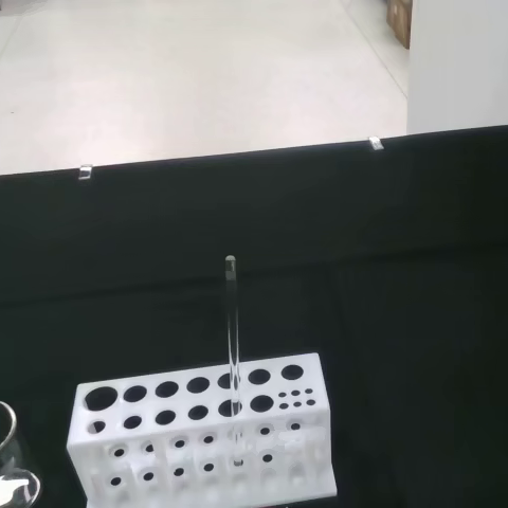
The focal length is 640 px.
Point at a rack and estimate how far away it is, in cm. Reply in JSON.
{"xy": [198, 430], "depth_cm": 56.9}
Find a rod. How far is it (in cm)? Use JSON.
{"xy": [231, 340], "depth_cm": 55.2}
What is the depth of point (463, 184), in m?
1.048
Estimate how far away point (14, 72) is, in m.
3.237
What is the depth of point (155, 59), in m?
3.373
